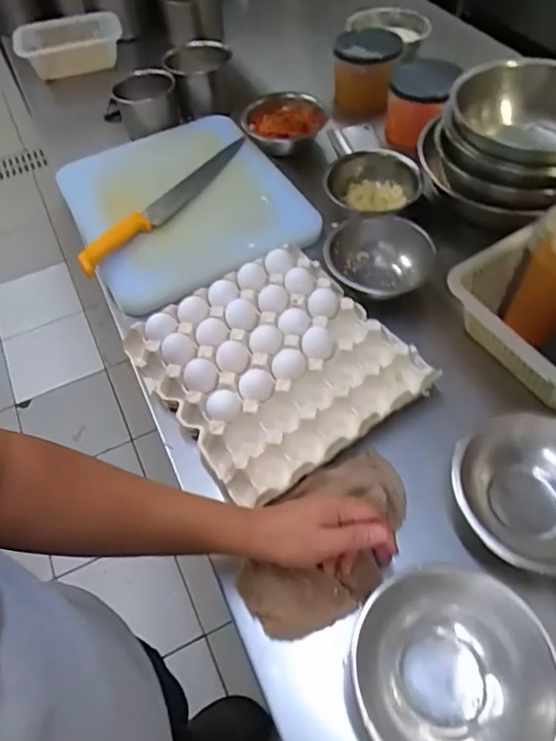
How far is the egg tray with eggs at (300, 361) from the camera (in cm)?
68.1
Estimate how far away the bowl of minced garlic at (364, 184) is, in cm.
88.2
